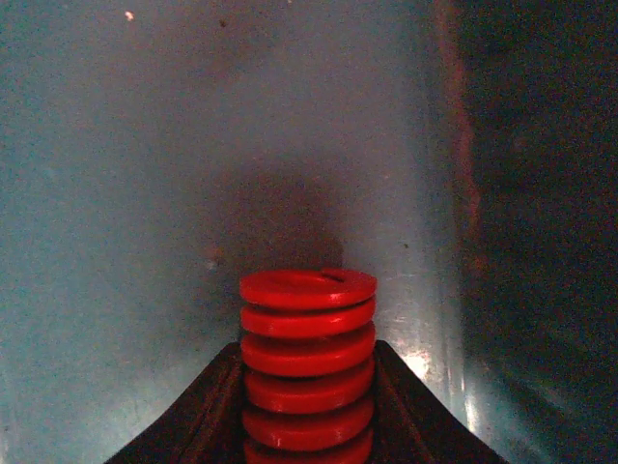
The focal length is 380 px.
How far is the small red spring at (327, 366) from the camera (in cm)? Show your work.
Physical size ≈ 2.6 cm
Opposite edges: (247, 366), (373, 366)
Size in pixels = 373 - 247 = 126 px
Distance = focal length · physical size / size in pixels = 380 · 2.6 / 126 = 7.8 cm
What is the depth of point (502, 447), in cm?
9.7
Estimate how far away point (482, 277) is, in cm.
9.5
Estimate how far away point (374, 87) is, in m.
0.094
